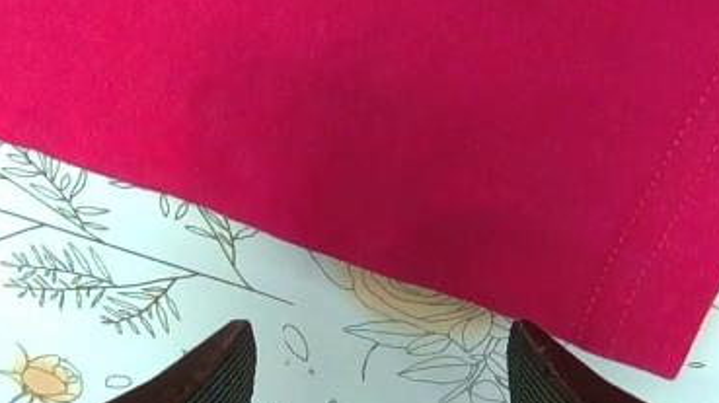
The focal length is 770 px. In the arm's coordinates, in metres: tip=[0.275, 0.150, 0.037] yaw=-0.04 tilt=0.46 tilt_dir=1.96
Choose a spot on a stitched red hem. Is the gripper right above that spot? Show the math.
Stitched red hem: pixel (714, 168)
Where the gripper would land: (403, 276)
Offset right in the image ≈ 0.060 m
Offset up in the image ≈ 0.031 m
Image right, in the arm's axes = (cos(yaw), sin(yaw)) = (cos(-0.04), sin(-0.04)) = (0.999, -0.040)
Image up, in the arm's axes = (-sin(yaw), cos(yaw)) = (0.040, 0.999)
Move = offset right · image right + offset up · image up = 0.060 · (0.999, -0.040) + 0.031 · (0.040, 0.999) = (0.061, 0.029) m
Goal = tip + move = (0.275, 0.150) + (0.061, 0.029) = (0.336, 0.179) m
Length of the move = √(0.061² + 0.029²) = 0.068 m
Lined up (within 0.02 m)? 0.068 ≥ 0.02, so no
